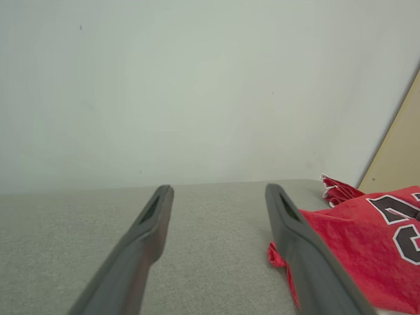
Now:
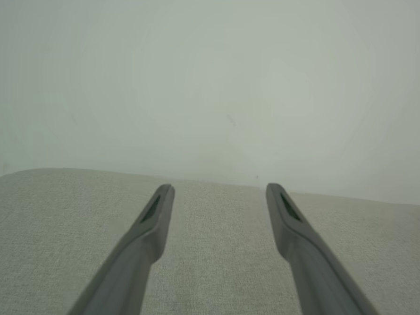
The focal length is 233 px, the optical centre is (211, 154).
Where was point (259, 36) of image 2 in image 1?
[115, 14]
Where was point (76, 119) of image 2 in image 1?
out of view
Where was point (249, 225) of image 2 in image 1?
[86, 248]
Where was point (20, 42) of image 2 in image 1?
out of view
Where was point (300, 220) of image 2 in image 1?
on the gripper
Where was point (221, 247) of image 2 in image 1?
[29, 293]
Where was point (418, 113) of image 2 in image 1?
[285, 98]
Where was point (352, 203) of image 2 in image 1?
[227, 191]
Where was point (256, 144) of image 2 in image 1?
[133, 139]
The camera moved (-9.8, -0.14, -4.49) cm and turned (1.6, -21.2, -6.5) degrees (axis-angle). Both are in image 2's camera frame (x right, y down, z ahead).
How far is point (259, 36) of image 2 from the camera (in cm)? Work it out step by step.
Same point in image 1: (115, 14)
Lens distortion: small
Corrected for the turn = (115, 14) rotated by (-1.6, 21.2, 6.5) degrees = (221, 27)
Shift in x = 221 − 259 = -38 px
Pixels from centre = 221 − 211 = 10 px
Depth = (focal length × move right − pixels from centre × move ahead) / shift = (233 × (-9.8) − 10 × (-4.49)) / (-38) = (-2283.4 − (-44.9)) / (-38) = -2238.5 / (-38) = 58.9 cm
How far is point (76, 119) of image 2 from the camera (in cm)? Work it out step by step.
Same point in image 1: out of view, so can't triangulate
Estimated depth ≈ 61.7 cm
